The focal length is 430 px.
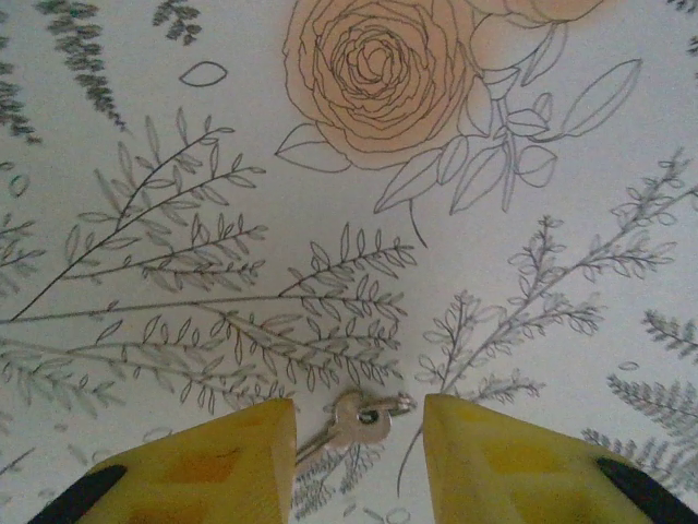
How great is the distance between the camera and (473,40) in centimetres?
8.7

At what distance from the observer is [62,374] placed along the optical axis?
10.4 centimetres

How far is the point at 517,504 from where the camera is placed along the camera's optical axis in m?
0.06

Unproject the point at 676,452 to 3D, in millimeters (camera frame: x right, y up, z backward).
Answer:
(96, -56, -124)

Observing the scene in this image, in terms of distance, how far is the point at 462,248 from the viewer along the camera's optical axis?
0.329 feet

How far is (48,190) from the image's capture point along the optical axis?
0.09 metres

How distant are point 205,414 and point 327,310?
43mm

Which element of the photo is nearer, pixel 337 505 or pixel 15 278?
pixel 15 278

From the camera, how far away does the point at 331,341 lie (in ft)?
0.35

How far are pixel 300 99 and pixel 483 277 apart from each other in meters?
0.06

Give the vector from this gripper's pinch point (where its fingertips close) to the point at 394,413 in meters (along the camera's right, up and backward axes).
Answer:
(0.009, -0.006, -0.020)

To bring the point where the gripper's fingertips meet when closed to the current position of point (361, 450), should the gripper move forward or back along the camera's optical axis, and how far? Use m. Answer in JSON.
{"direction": "forward", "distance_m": 0.023}

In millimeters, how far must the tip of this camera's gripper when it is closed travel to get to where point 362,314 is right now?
24

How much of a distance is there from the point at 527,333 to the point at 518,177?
4.0 centimetres

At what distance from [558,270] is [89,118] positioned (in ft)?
0.36

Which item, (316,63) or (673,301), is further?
(673,301)

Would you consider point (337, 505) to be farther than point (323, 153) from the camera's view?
Yes

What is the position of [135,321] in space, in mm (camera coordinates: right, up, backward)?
(-52, -14, -101)

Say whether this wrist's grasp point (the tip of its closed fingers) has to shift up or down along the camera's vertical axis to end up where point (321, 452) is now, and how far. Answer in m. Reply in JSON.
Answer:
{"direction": "down", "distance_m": 0.018}

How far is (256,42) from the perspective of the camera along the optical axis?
0.276 ft

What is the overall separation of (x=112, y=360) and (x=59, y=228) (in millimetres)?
34

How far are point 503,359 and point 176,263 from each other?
85mm

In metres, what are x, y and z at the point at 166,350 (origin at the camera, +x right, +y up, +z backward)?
(-0.046, -0.022, -0.104)

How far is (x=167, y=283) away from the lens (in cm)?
9.9

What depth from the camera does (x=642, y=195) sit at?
0.325 ft
